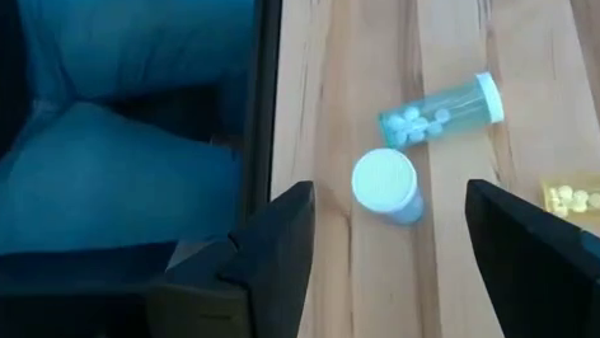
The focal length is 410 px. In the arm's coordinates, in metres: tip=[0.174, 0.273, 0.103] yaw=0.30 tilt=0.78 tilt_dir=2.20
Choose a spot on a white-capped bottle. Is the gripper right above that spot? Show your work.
White-capped bottle: at (387, 183)
Spot straight below the gripper: (446, 238)
Offset right in the picture ≈ -0.016 m
Offset up in the picture ≈ 0.016 m
Picture right, in the arm's axes = (cos(yaw), sin(yaw)) = (cos(0.30), sin(0.30)) = (0.955, 0.296)
Picture up, in the arm's axes = (-sin(yaw), cos(yaw)) = (-0.296, 0.955)
Move = offset right × picture right + offset up × picture up = -0.016 × (0.955, 0.296) + 0.016 × (-0.296, 0.955) = (-0.020, 0.011) m
New position = tip + move = (0.174, 0.273) + (-0.020, 0.011) = (0.154, 0.284) m
Distance to move = √((-0.020)² + 0.011²) = 0.023 m
Lined up (within 0.02 m)? 0.023 ≥ 0.02, so no
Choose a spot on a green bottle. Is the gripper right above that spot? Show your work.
Green bottle: at (441, 113)
Spot straight below the gripper: (446, 238)
Offset right in the picture ≈ 0.004 m
Offset up in the picture ≈ 0.064 m
Picture right, in the arm's axes = (cos(yaw), sin(yaw)) = (cos(0.30), sin(0.30)) = (0.955, 0.296)
Picture up, in the arm's axes = (-sin(yaw), cos(yaw)) = (-0.296, 0.955)
Move = offset right × picture right + offset up × picture up = 0.004 × (0.955, 0.296) + 0.064 × (-0.296, 0.955) = (-0.015, 0.062) m
New position = tip + move = (0.174, 0.273) + (-0.015, 0.062) = (0.159, 0.335) m
Distance to move = √((-0.015)² + 0.062²) = 0.064 m
Lined up (within 0.02 m)? 0.064 ≥ 0.02, so no
